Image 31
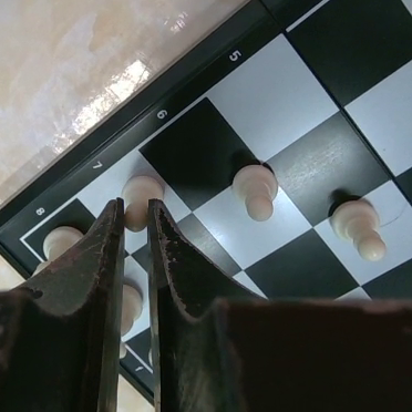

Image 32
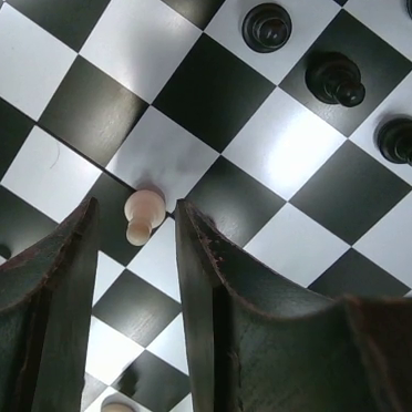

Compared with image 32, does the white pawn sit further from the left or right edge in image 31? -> Left.
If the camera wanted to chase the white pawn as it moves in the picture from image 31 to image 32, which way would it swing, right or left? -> Left.
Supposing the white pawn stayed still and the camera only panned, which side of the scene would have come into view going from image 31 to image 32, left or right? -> Right.
